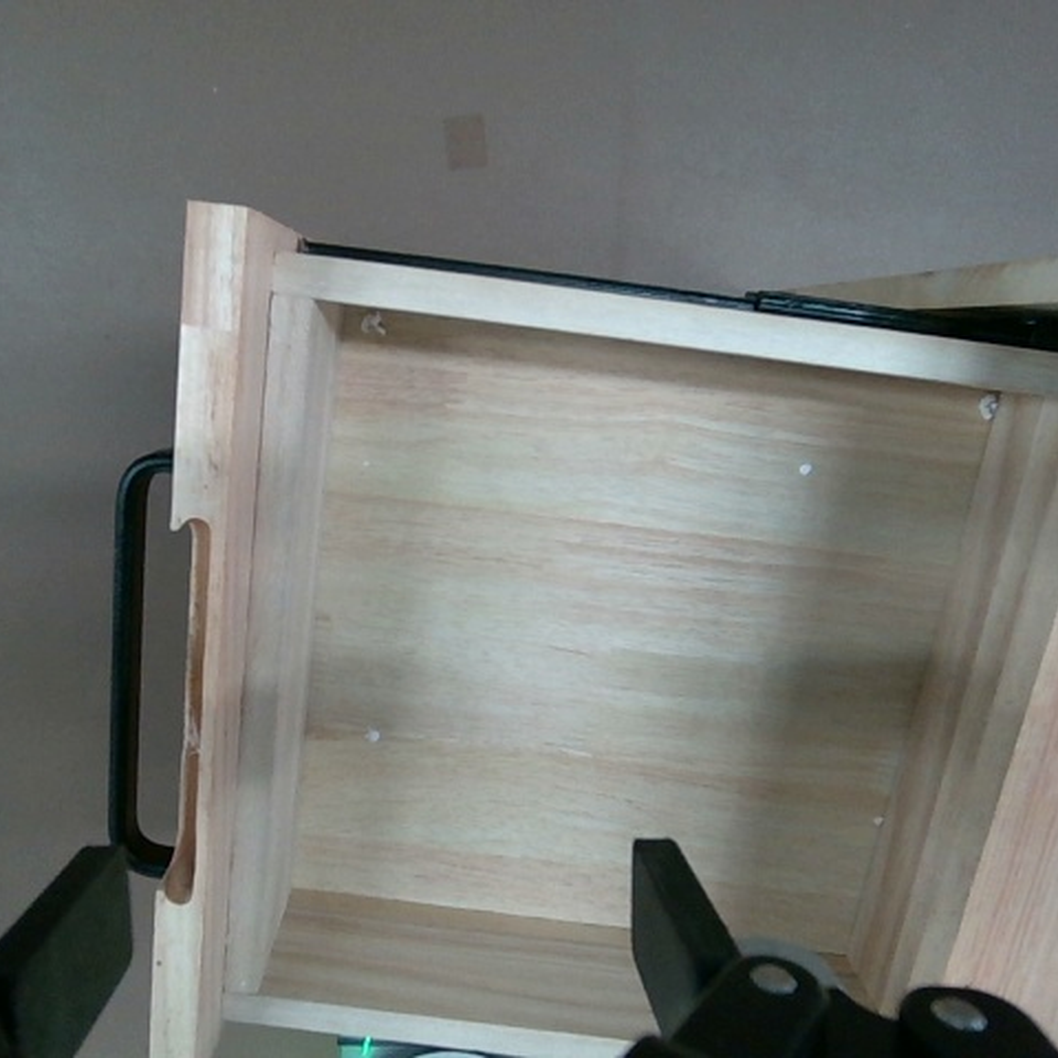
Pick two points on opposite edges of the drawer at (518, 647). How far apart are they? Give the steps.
Actual size ≈ 25.3 cm
Edges: (190, 629), (1057, 679)
Size in the image = √((1057 − 190)² + (679 − 629)²) = 868 px
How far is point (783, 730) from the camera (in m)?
0.370
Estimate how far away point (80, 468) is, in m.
0.568
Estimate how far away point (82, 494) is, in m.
0.572
